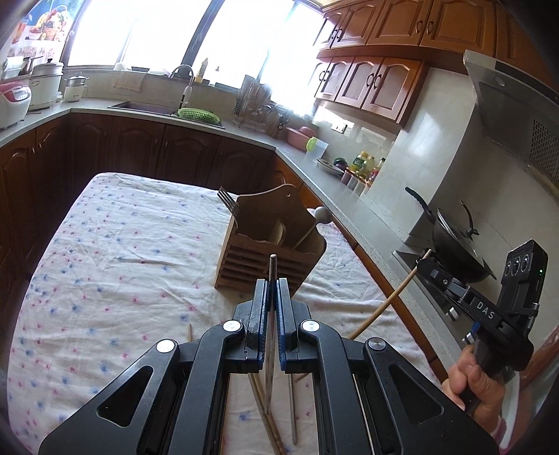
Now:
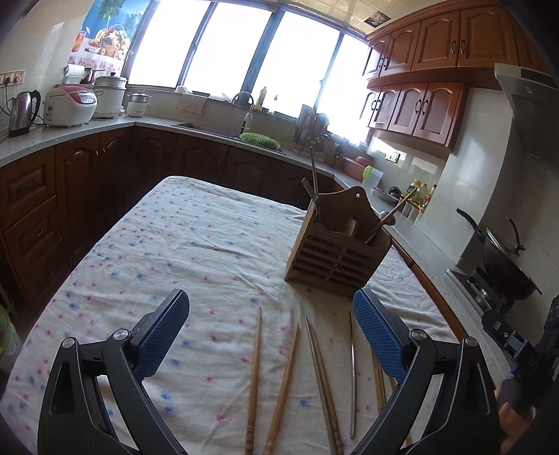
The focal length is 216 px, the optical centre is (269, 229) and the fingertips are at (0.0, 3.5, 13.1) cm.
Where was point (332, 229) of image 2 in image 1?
[257, 239]
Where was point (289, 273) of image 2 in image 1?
[218, 280]
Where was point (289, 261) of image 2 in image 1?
[218, 264]
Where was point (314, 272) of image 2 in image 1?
[244, 279]
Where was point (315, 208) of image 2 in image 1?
[235, 221]
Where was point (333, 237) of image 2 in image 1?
[258, 247]
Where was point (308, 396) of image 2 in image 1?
[246, 410]
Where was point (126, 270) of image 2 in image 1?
[62, 304]
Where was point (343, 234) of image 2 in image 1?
[269, 243]
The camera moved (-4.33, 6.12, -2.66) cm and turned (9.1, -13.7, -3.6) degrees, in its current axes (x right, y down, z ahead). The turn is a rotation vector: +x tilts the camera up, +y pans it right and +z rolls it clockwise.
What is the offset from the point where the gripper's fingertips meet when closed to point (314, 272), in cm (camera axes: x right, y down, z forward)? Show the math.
In image 1: (244, 279)
Lens distortion: small
Without the rotation = (244, 279) rotated by (-9.1, 13.7, 3.6) degrees = (292, 317)
Parallax in y = 317 - 272 = 45 px
Pixels from centre = 317 - 229 = 88 px
Depth = (focal length · move down - pixels from centre · move ahead) / parallax = (216 · 6.12 - 88 · (-2.66)) / 45 = (1321.92 - (-234.08)) / 45 = 1556 / 45 = 34.6 cm
Right of the camera ≈ 7.5 cm
Down from the camera ≈ 6.9 cm
From the fingertips = (right, down, depth) - fingertips = (7.5, 6.9, 34.6) - (0.0, 3.5, 13.1) = (7.5, 3.4, 21.5) cm
If I closed now, would that point be between the fingertips? no
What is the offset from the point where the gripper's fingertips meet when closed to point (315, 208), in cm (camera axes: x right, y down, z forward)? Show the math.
In image 1: (235, 221)
Lens distortion: small
Without the rotation = (235, 221) rotated by (-9.1, 13.7, 3.6) degrees = (286, 255)
Parallax in y = 255 - 208 = 47 px
Pixels from centre = 255 - 229 = 26 px
Depth = (focal length · move down - pixels from centre · move ahead) / parallax = (216 · 6.12 - 26 · (-2.66)) / 47 = (1321.92 - (-69.16)) / 47 = 1391.08 / 47 = 29.6 cm
Right of the camera ≈ 6.5 cm
Down from the camera ≈ -3.0 cm
From the fingertips = (right, down, depth) - fingertips = (6.5, -3.0, 29.6) - (0.0, 3.5, 13.1) = (6.5, -6.5, 16.5) cm
If I closed now, would that point be between the fingertips? no
